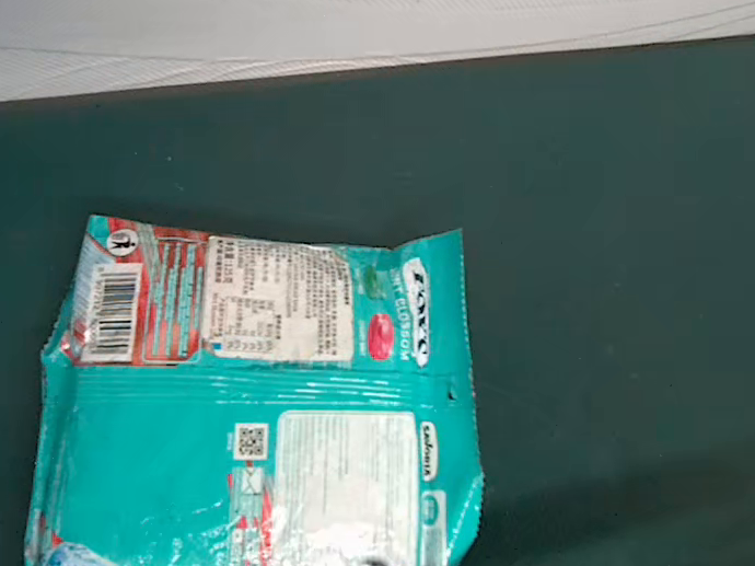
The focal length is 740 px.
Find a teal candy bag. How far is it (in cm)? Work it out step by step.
Location: (257, 448)
Edge pixels: (42, 418), (470, 379)
Size in the image = sqrt((470 - 42)^2 + (418 - 379)^2) = 430 px
Actual size: about 16.0 cm
Depth = focal length * actual size / size in the image = 740 * 16.0 / 430 = 27.5 cm
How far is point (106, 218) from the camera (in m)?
0.293
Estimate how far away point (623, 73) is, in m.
0.411
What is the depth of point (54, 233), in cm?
30.1
